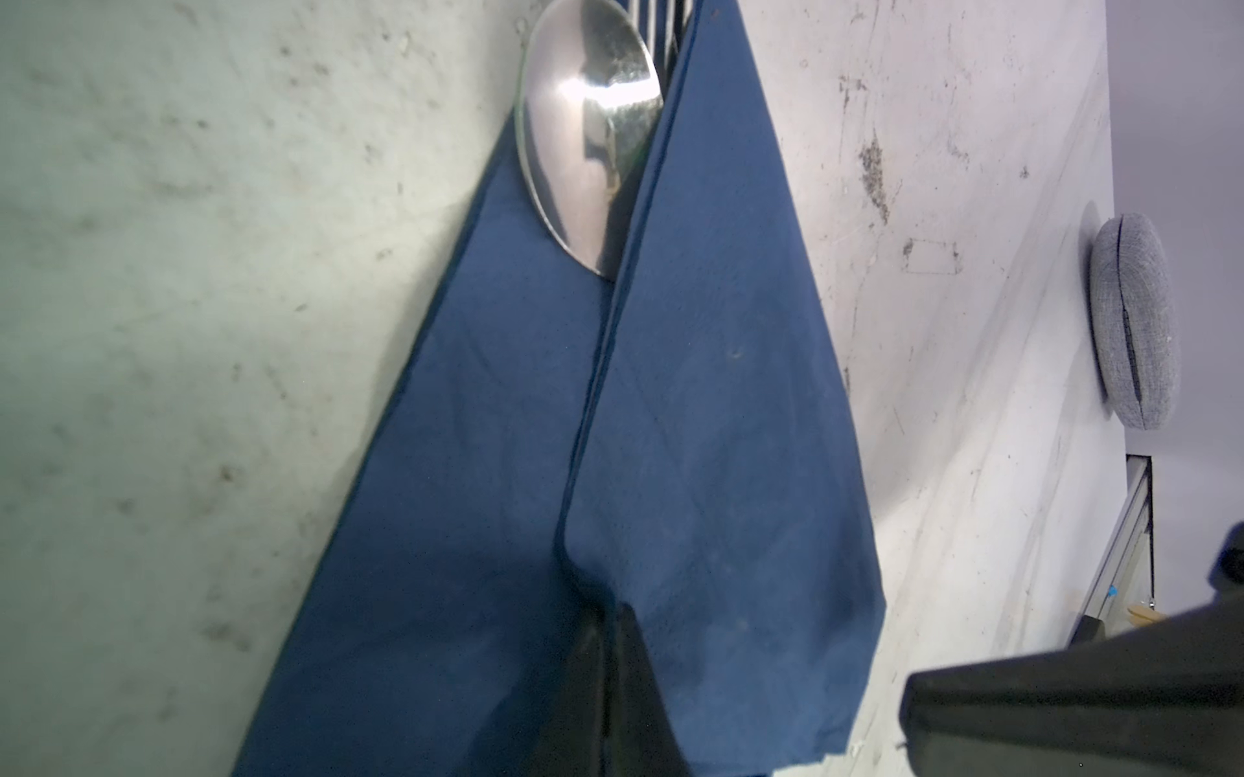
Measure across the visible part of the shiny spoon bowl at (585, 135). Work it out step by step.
True size ≈ 2.8 cm
Opposite edges: (514, 112), (646, 149)
Size in the image = √((646 − 514)² + (149 − 112)²) = 137 px
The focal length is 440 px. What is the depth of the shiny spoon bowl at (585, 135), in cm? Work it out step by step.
Distance = focal length × true size ÷ size in the image = 440 × 2.8 ÷ 137 = 9.0 cm
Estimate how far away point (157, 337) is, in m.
0.062
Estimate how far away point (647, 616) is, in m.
0.101
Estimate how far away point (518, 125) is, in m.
0.084
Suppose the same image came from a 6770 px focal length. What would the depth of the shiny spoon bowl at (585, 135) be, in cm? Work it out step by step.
Distance = focal length × true size ÷ size in the image = 6770 × 2.8 ÷ 137 = 138.4 cm
